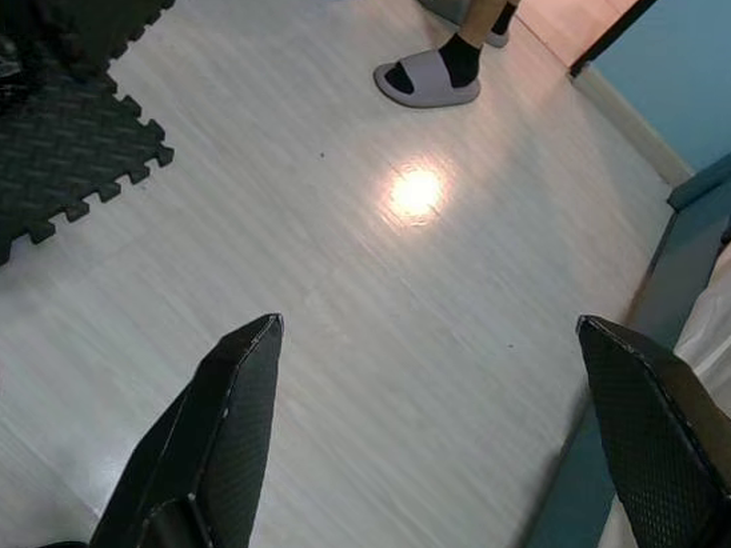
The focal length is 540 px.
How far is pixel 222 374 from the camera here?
0.281ft

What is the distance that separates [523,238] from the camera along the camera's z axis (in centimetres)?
115.6

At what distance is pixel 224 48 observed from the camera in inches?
38.99

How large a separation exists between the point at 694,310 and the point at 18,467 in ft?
3.499

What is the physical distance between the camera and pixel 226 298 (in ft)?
2.701

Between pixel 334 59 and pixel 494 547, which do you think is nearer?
pixel 494 547

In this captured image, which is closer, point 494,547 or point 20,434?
point 20,434

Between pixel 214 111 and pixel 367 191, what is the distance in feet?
0.998

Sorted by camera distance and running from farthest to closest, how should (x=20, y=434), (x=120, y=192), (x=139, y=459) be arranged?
1. (x=120, y=192)
2. (x=20, y=434)
3. (x=139, y=459)

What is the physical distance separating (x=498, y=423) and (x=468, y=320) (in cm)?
18.9

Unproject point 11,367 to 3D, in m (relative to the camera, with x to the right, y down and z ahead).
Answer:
(-0.433, 0.114, 0.682)

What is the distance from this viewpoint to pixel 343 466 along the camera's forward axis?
0.805 meters

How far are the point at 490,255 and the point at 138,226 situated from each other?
25.82 inches

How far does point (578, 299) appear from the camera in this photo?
1153mm

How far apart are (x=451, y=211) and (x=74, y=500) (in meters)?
0.786

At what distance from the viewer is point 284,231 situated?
908 millimetres

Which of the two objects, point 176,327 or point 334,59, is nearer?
point 176,327

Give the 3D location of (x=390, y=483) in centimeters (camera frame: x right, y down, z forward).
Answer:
(3.8, 31.7, 82.4)

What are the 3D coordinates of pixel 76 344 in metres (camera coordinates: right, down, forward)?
(-0.375, 0.091, 0.719)

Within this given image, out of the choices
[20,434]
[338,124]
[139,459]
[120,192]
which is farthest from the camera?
[338,124]

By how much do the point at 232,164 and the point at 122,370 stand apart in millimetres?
372

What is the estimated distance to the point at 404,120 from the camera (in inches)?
44.88

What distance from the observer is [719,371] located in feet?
2.562
